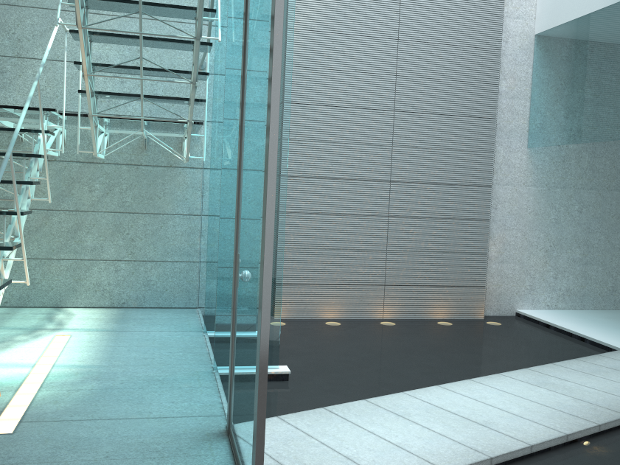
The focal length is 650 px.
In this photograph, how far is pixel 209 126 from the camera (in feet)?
16.3

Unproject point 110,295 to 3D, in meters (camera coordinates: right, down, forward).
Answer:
(-1.68, 0.53, 5.51)

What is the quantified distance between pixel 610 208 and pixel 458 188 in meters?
1.76

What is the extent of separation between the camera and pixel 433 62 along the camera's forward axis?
19.0 feet

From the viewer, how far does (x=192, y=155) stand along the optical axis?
557 centimetres

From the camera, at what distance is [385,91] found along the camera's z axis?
573cm

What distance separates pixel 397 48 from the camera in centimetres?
572

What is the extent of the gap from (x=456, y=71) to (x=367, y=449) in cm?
402

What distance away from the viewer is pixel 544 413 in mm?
3341

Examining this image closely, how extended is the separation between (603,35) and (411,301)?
8.95ft

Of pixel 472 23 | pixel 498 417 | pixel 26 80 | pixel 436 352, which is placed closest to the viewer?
pixel 498 417

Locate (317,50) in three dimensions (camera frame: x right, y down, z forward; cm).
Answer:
(6, -155, 556)

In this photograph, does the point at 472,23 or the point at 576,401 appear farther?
the point at 472,23

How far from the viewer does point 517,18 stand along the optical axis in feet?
20.1

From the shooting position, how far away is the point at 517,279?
6352 millimetres

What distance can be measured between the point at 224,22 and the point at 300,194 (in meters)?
2.01

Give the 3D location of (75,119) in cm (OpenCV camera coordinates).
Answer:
(-172, -83, 480)

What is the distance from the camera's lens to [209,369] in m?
3.85

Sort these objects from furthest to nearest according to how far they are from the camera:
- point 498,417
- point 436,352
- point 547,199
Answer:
point 547,199
point 436,352
point 498,417

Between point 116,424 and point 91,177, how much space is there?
295 centimetres

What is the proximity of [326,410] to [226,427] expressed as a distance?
55 centimetres

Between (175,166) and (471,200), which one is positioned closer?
(175,166)

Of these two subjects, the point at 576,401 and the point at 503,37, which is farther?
the point at 503,37
